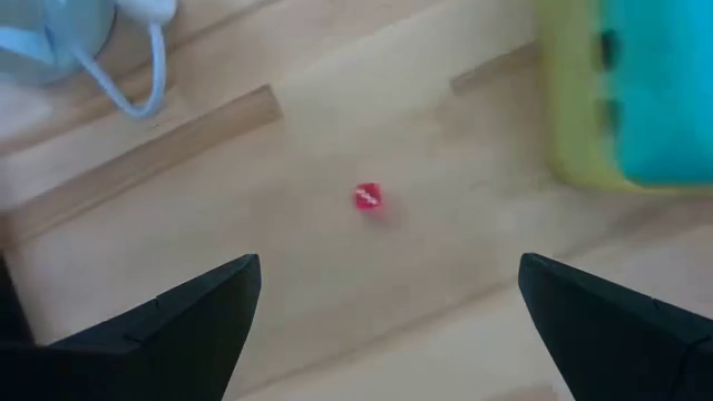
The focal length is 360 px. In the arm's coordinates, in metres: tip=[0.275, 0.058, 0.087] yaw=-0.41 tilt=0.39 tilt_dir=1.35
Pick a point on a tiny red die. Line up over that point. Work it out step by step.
Tiny red die: at (368, 199)
Spot straight below the gripper: (391, 241)
Error right in the picture ≈ -0.013 m
Error up in the picture ≈ 0.024 m
Picture right, in the arm's axes = (cos(yaw), sin(yaw)) = (cos(-0.41), sin(-0.41)) = (0.917, -0.399)
Picture up, in the arm's axes = (-sin(yaw), cos(yaw)) = (0.399, 0.917)
Move = error right * picture right + error up * picture up = -0.013 * (0.917, -0.399) + 0.024 * (0.399, 0.917) = (-0.002, 0.027) m
Goal = tip + move = (0.275, 0.058) + (-0.002, 0.027) = (0.273, 0.085) m
Length of the move = sqrt((-0.002)^2 + 0.027^2) = 0.027 m
Lined up to begin with (within 0.02 m)? 0.027 >= 0.02, so no
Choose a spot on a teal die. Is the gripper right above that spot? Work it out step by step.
Teal die: at (658, 90)
Spot straight below the gripper: (391, 241)
Error right in the picture ≈ 0.091 m
Error up in the picture ≈ 0.057 m
Picture right, in the arm's axes = (cos(yaw), sin(yaw)) = (cos(-0.41), sin(-0.41)) = (0.917, -0.399)
Picture up, in the arm's axes = (-sin(yaw), cos(yaw)) = (0.399, 0.917)
Move = error right * picture right + error up * picture up = 0.091 * (0.917, -0.399) + 0.057 * (0.399, 0.917) = (0.106, 0.016) m
Goal = tip + move = (0.275, 0.058) + (0.106, 0.016) = (0.381, 0.074) m
Length of the move = sqrt(0.106^2 + 0.016^2) = 0.107 m
Lined up (within 0.02 m)? 0.107 >= 0.02, so no
